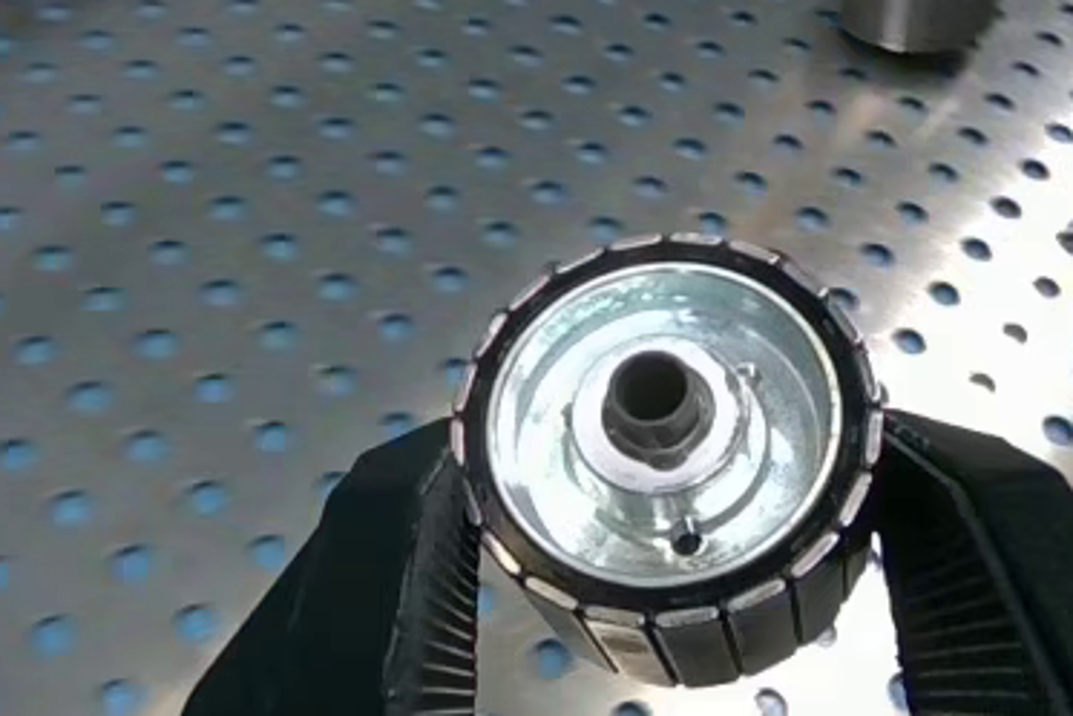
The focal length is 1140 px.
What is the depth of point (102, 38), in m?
0.283
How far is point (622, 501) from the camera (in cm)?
9.7
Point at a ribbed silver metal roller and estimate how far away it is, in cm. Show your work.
Pixel: (665, 418)
Opposite edges: (604, 252), (756, 671)
Span in pixels = sqrt((756 - 604)^2 + (671 - 252)^2) = 446 px
Physical span: about 4.0 cm
Distance from the camera = focal length * physical span / span in pixels = 1140 * 4.0 / 446 = 10.2 cm
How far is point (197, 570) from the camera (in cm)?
19.7
